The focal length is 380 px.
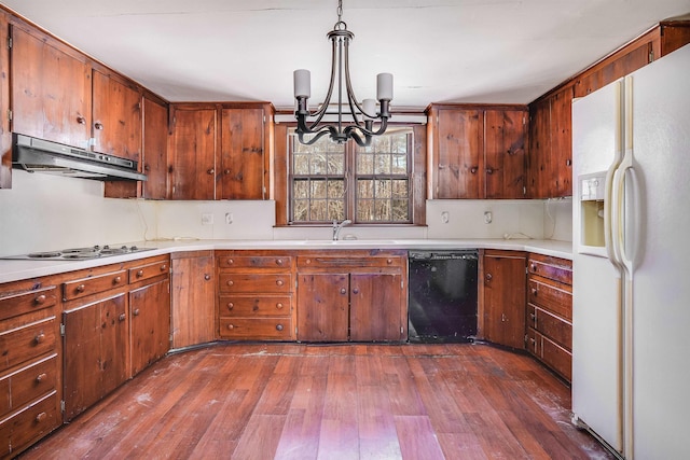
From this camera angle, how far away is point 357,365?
2979 mm

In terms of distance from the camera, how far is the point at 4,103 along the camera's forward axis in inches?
81.1

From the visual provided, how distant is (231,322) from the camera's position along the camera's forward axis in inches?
136

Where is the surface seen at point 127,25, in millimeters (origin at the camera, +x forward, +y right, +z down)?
(2311, -1326, -1250)

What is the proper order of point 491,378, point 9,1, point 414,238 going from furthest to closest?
1. point 414,238
2. point 491,378
3. point 9,1

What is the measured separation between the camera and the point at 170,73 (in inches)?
121

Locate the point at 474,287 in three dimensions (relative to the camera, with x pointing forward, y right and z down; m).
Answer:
(3.48, 1.19, 0.52)

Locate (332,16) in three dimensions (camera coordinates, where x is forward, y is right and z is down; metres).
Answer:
(2.20, -0.07, -1.24)

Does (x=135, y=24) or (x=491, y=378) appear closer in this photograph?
(x=135, y=24)

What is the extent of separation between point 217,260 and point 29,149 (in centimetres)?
163

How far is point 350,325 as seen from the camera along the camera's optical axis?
11.3ft

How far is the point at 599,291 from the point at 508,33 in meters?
1.66

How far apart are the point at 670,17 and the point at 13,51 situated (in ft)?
12.3

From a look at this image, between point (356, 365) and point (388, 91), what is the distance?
6.74ft

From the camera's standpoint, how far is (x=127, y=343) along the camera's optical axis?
261 centimetres

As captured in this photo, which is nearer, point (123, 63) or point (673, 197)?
point (673, 197)

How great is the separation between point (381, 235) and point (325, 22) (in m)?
2.28

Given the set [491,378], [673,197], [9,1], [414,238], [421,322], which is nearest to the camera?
[673,197]

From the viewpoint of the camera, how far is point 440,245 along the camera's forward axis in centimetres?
345

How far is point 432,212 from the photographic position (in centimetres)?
411

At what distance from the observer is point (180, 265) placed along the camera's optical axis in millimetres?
3254

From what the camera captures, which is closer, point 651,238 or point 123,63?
point 651,238

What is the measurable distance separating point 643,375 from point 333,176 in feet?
10.3
